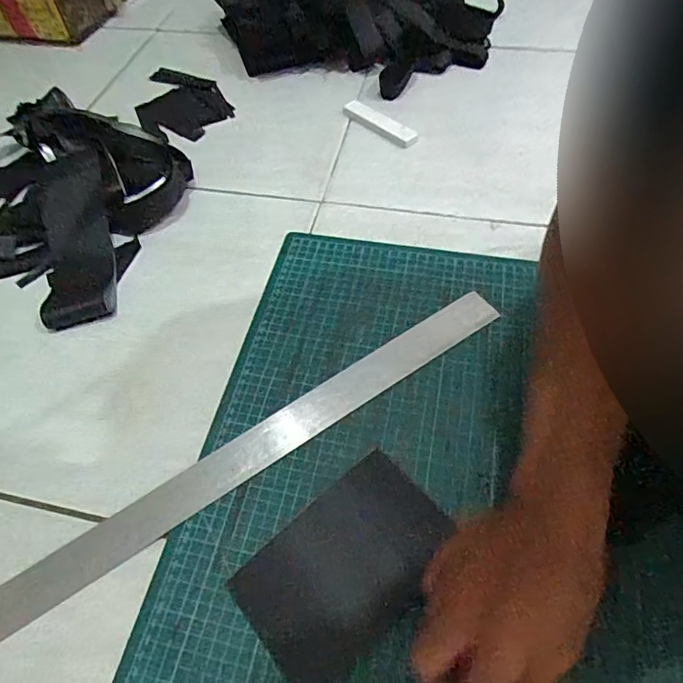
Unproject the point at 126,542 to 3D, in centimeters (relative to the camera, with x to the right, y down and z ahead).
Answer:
(-16.8, 15.7, 38.4)

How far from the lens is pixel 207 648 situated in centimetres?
34.4

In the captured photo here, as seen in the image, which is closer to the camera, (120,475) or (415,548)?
(415,548)

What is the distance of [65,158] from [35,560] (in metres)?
0.446

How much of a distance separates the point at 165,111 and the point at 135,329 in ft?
1.191

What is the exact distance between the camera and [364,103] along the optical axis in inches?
27.76

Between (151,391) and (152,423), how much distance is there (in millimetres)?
34

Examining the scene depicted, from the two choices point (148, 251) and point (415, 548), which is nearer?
point (415, 548)

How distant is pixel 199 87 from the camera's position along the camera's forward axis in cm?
71.5

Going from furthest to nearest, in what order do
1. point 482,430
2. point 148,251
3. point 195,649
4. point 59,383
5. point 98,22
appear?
point 98,22
point 148,251
point 59,383
point 482,430
point 195,649

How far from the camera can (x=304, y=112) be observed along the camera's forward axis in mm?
699

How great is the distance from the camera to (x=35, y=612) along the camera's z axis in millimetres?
362

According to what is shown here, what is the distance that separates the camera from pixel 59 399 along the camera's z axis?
18.12 inches

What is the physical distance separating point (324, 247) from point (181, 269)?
159 mm

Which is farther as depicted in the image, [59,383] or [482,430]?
[59,383]

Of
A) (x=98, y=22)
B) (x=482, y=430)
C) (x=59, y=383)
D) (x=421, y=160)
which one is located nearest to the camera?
(x=482, y=430)

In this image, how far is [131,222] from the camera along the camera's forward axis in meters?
0.567

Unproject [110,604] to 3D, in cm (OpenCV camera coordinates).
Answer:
(-17.0, 19.3, 36.1)

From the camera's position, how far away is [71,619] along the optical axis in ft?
1.175

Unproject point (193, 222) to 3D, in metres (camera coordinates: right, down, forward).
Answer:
(-0.173, -0.139, 0.576)

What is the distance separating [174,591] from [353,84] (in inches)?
26.93

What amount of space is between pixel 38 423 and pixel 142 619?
207mm

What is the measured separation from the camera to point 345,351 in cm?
47.3
